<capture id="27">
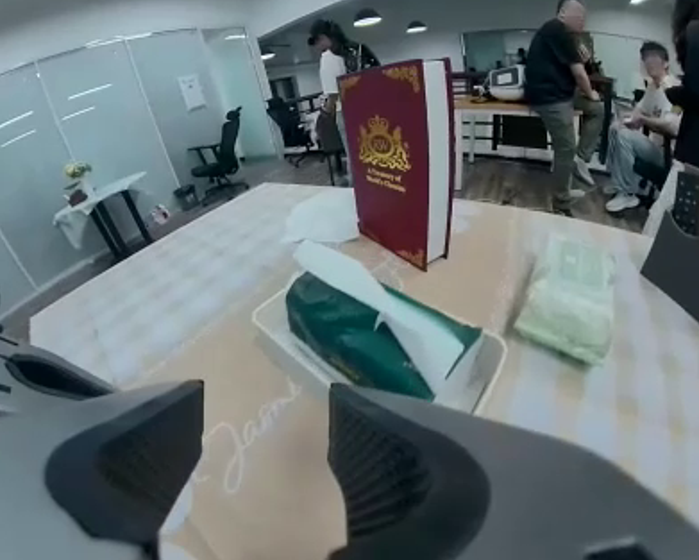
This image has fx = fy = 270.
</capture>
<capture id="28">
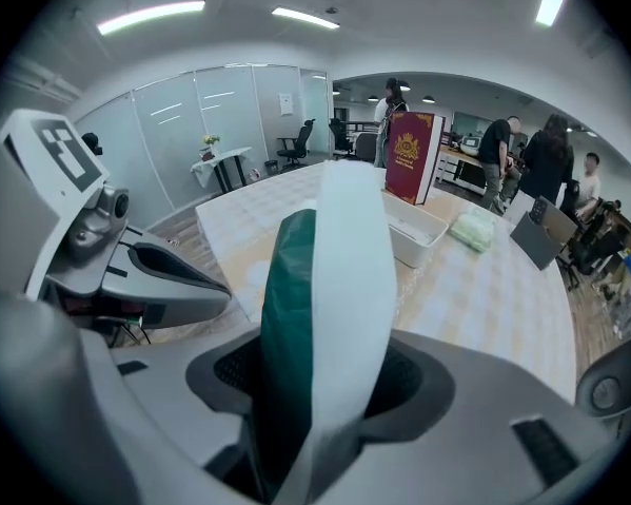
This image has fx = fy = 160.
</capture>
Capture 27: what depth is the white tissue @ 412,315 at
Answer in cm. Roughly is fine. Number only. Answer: 19
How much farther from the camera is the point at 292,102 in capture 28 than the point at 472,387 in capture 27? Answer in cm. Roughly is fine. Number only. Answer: 246
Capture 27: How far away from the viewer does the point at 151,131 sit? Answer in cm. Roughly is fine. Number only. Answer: 234
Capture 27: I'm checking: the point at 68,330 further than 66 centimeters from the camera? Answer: No.
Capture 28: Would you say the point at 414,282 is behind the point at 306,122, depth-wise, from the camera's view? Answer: No.
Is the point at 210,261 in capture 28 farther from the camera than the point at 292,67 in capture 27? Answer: No.
